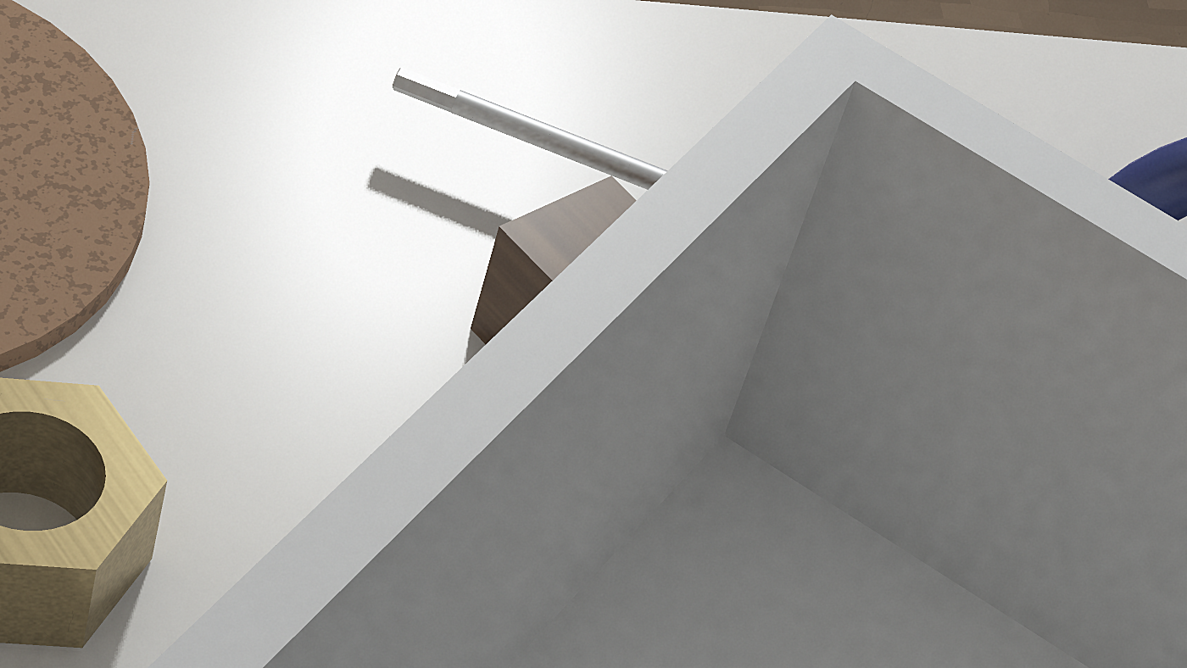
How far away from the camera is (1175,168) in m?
0.46

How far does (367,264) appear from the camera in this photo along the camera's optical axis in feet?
1.70

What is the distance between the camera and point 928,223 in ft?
1.51

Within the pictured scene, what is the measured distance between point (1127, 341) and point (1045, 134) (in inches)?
4.89

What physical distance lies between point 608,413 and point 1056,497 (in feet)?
0.24

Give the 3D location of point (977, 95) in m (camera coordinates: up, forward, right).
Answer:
(0.040, 0.576, 0.064)

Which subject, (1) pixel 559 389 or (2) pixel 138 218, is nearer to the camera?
(1) pixel 559 389

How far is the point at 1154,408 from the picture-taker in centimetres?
45.7

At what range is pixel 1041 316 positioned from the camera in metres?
0.46

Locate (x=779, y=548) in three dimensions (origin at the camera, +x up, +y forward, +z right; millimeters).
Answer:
(-31, 493, 27)

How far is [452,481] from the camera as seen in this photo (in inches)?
15.45

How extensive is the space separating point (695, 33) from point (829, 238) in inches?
4.17

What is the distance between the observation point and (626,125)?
1.811 feet

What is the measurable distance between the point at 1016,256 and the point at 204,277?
12.5 cm

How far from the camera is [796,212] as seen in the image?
18.41 inches

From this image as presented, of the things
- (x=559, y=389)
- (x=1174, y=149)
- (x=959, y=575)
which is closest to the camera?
(x=559, y=389)

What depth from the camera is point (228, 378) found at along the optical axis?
49.7 cm

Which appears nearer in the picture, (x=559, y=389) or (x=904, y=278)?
(x=559, y=389)

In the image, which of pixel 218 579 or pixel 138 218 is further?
pixel 138 218

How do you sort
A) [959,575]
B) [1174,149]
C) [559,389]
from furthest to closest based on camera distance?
[959,575], [1174,149], [559,389]

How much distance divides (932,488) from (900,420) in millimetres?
12

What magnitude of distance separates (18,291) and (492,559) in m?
0.10

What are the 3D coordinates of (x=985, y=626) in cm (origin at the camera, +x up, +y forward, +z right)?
(-4.2, 49.2, 5.6)
